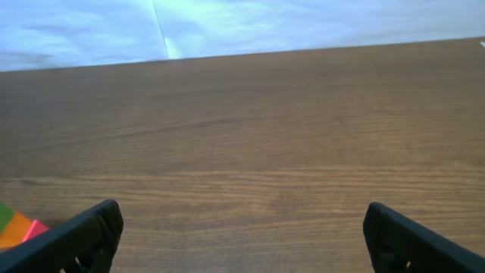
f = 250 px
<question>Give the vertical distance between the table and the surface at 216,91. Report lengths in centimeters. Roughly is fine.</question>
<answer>Its height is 0 centimetres.</answer>
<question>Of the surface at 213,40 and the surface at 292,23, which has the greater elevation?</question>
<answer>The surface at 292,23 is higher.</answer>
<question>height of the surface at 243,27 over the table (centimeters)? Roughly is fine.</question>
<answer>Its height is 7 centimetres.</answer>
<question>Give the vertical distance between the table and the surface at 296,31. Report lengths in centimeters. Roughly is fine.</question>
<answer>Its height is 5 centimetres.</answer>
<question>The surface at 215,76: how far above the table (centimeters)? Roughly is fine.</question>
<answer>It's 0 centimetres up.</answer>
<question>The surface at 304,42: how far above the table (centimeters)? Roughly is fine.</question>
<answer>Its height is 2 centimetres.</answer>
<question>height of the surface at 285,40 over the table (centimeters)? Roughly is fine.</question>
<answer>It's 3 centimetres up.</answer>
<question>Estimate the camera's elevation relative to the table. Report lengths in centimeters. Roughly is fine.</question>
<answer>It's 28 centimetres up.</answer>
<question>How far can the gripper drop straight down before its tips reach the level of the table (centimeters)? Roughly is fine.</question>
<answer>I'd estimate 19 centimetres.</answer>
